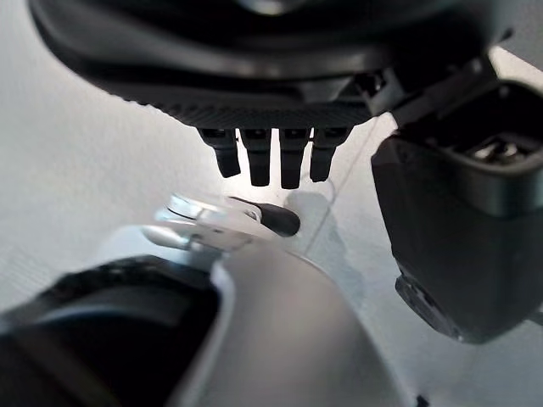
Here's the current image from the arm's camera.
How far into the scene is point (205, 46), counting from the camera?
A. 4.7 cm
B. 2.3 cm
C. 3.3 cm
A

Estimate, in the real 3D scene, the distance from point (205, 46) to point (262, 330).
A. 6.4 cm
B. 12.8 cm
C. 50.8 cm
D. 25.5 cm
A

Depth of point (319, 328) from the viewer?
A. 7.6 cm
B. 12.9 cm
A

From this vantage point, how far off is point (262, 330)?
A. 1.4 cm
B. 6.5 cm
C. 3.0 cm
B

